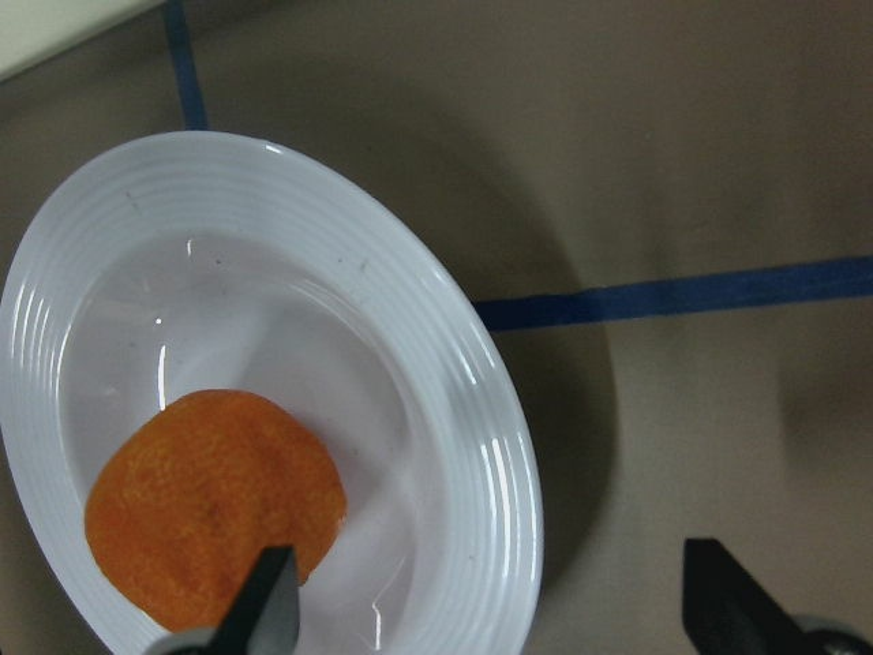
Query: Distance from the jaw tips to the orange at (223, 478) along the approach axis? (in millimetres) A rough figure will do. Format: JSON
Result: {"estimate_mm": 19}
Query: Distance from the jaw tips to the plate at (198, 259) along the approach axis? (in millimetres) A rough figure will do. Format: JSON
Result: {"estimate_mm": 58}
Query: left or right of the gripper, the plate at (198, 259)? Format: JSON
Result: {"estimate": "left"}
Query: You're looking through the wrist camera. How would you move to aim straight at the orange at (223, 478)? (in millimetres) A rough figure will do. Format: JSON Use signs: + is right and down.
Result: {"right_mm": -73, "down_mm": -13}
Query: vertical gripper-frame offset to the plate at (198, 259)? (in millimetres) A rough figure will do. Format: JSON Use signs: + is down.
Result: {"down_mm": -74}
